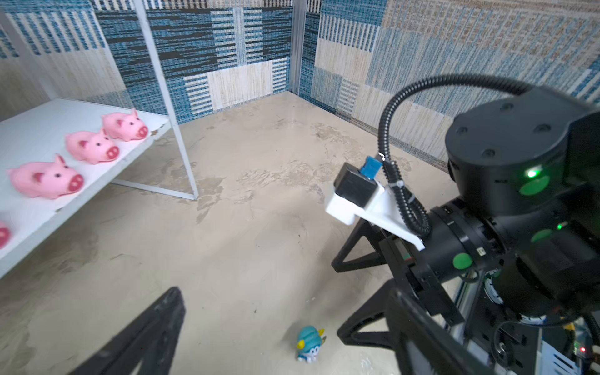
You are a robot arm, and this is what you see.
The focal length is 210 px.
Looking at this image, is the glossy pink pig seen at (92, 147) placed to the right or the left of the blue-hooded figurine?
left
Moving left or right — which one takes the gripper toward the shiny pink plastic pig seen at (48, 180)?
left
do the fingertips overshoot the shiny pink plastic pig seen at (48, 180) when the gripper goes 2 inches forward?
nope
